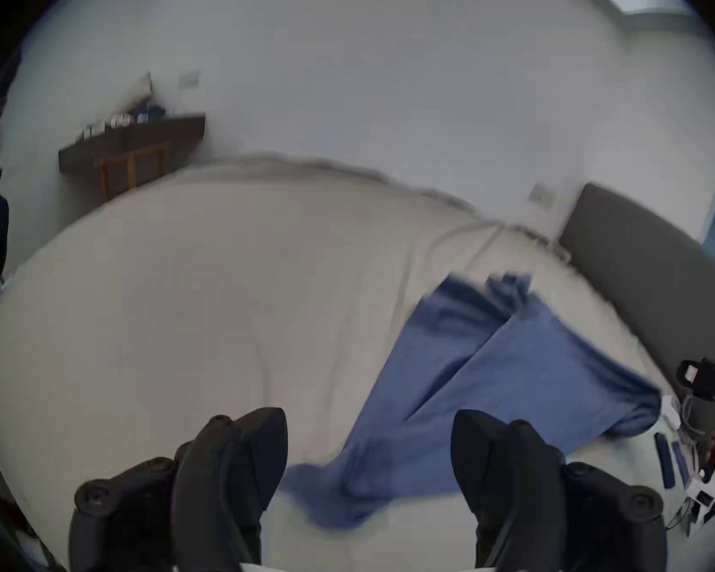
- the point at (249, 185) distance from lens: 27.2 inches.
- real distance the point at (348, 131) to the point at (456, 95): 22.7 inches.
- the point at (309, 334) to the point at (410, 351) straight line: 4.8 inches.
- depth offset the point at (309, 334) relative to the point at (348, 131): -32.0 inches.
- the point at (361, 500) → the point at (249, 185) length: 31.8 inches.
